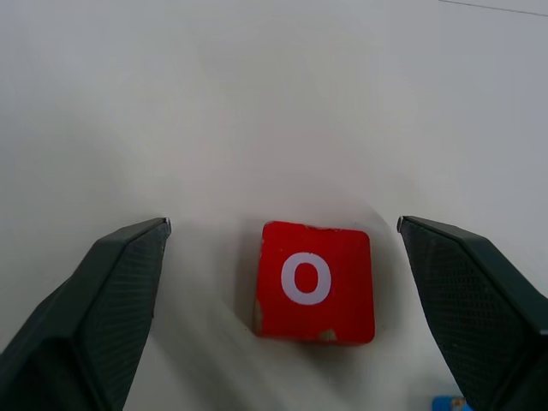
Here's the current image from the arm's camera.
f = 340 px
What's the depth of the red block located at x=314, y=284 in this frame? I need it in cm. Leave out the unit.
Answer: 9.1
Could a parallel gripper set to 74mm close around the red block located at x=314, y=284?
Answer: yes
